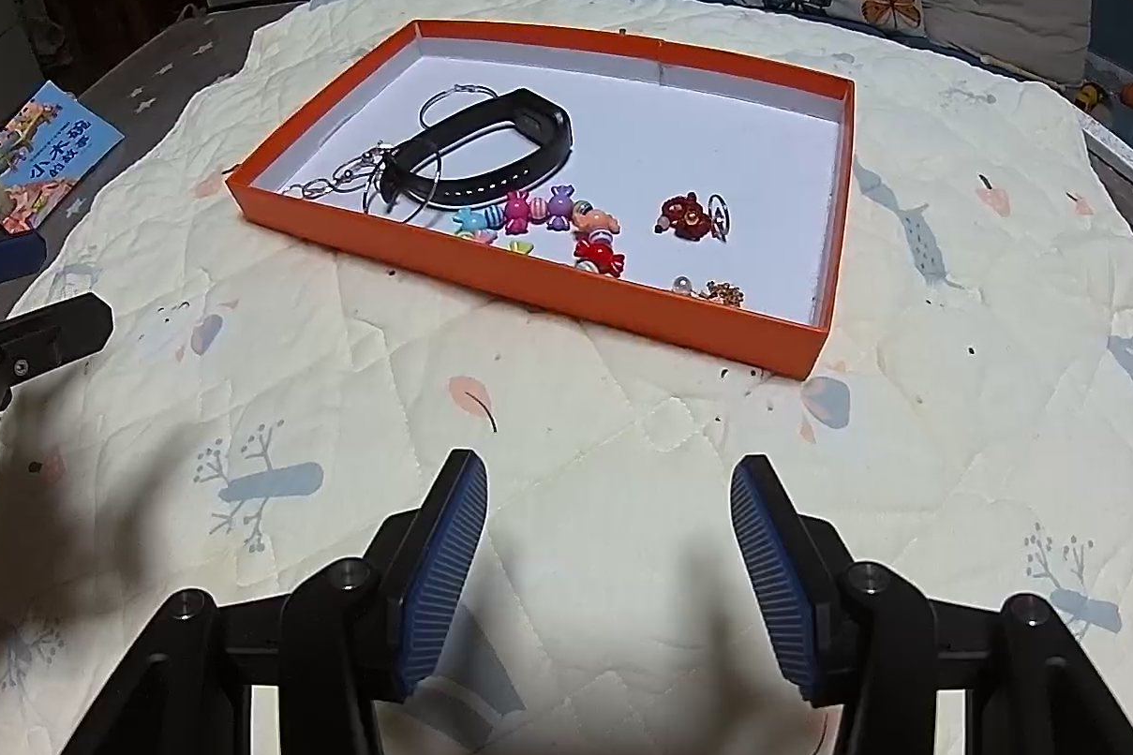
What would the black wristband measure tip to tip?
close to 3.9 in
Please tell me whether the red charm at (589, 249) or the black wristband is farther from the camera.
I think the black wristband.
